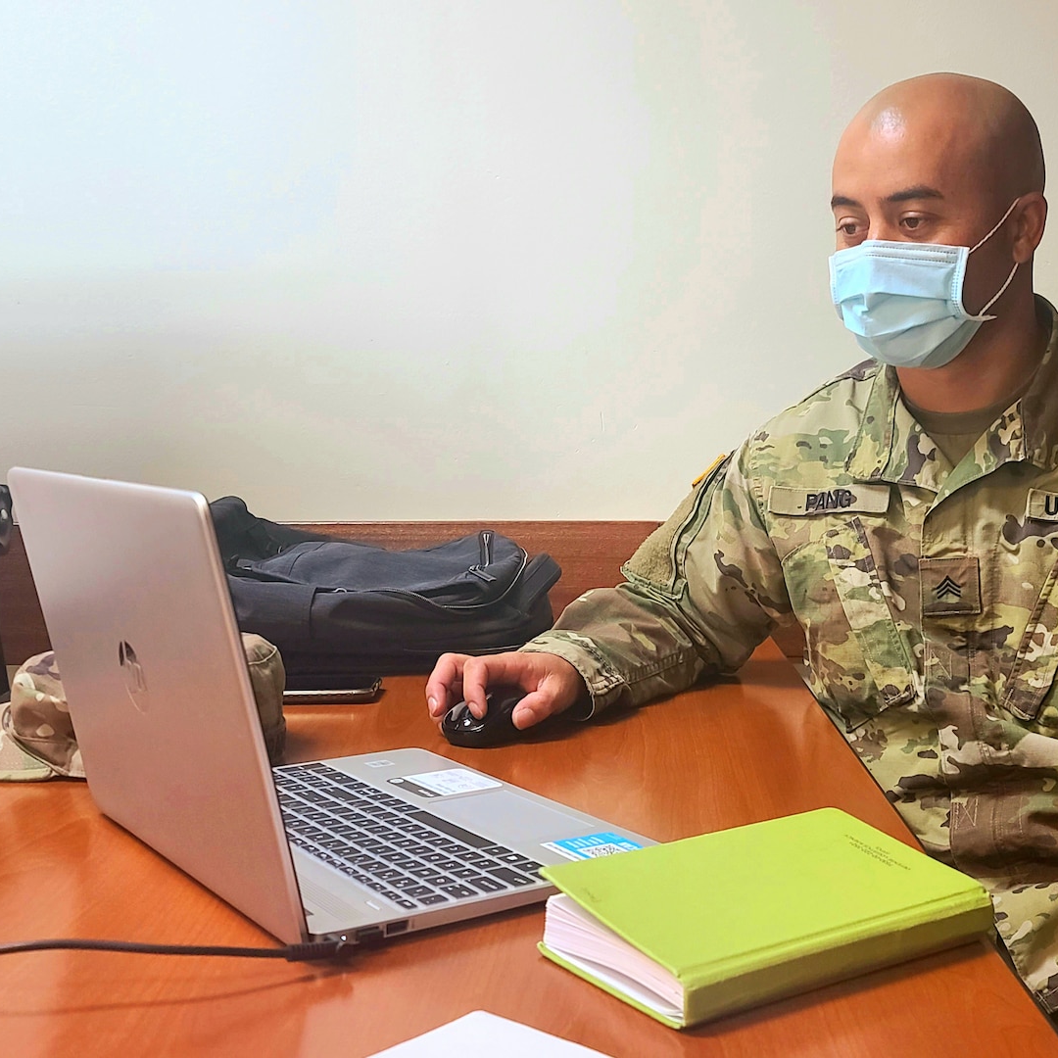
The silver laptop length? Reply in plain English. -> Roughly 34.3 centimetres at its longest.
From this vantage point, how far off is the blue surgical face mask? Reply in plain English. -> Maybe 133.4 centimetres.
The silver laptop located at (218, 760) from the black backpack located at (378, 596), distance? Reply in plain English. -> 58.3 centimetres
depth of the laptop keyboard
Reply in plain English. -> I'd say 101.5 centimetres.
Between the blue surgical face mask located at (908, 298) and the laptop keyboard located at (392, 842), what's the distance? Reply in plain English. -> 58.5 centimetres or so.
